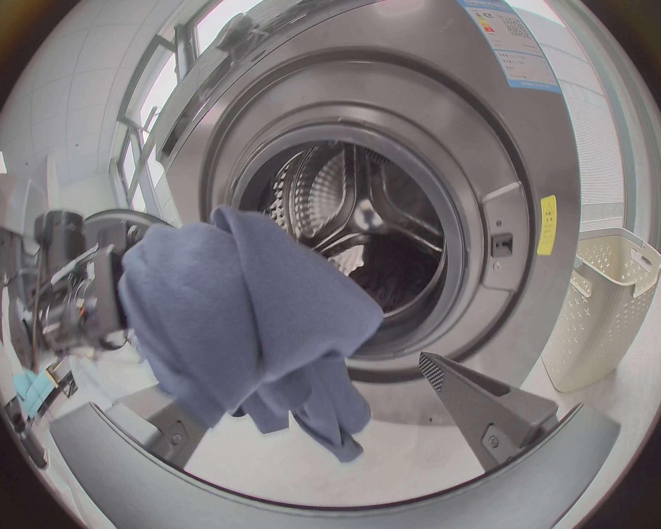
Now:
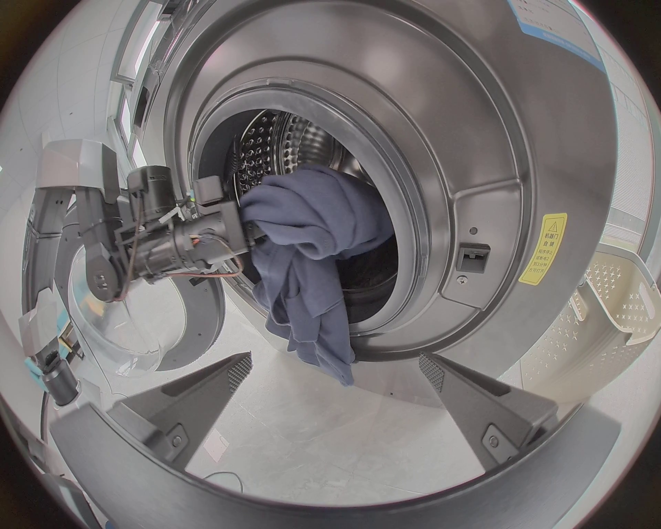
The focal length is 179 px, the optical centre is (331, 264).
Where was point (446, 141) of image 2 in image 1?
[472, 163]
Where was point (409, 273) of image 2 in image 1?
[457, 269]
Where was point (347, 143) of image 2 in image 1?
[407, 167]
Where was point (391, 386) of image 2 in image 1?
[431, 410]
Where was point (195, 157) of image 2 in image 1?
[241, 183]
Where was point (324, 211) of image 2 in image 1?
moved
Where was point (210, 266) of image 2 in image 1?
moved
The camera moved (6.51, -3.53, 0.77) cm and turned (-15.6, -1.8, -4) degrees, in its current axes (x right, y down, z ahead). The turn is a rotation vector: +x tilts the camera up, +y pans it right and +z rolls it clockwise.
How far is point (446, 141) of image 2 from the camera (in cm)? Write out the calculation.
Same point in image 1: (472, 163)
Lens distortion: too large to triangulate
Depth ≈ 7.5 cm
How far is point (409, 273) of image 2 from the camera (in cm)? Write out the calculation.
Same point in image 1: (457, 269)
Lens distortion: too large to triangulate
Depth ≈ 13.9 cm
